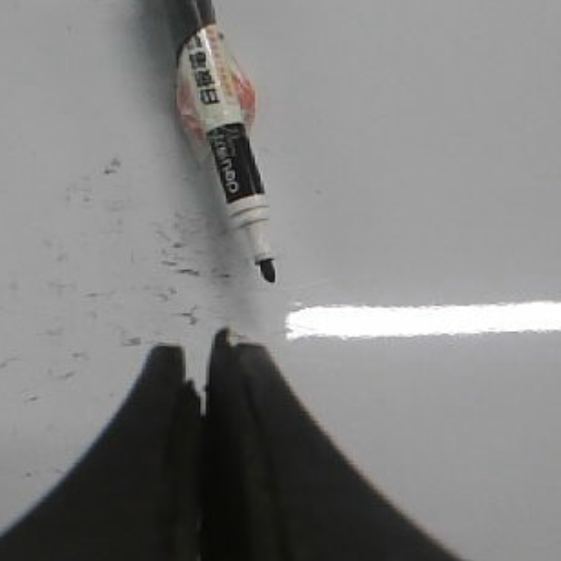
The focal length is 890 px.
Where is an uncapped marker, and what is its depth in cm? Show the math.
Position in the image: (212, 101)
Edge pixels: (182, 119), (254, 92)
Size in pixels = √((254 − 182)² + (119 − 92)²) = 77 px
Real size ≈ 2.9 cm
Distance from the camera = focal length × real size / size in pixels = 890 × 2.9 / 77 = 33.5 cm
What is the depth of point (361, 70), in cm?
35.1
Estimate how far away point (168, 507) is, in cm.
8.0
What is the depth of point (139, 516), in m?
0.077
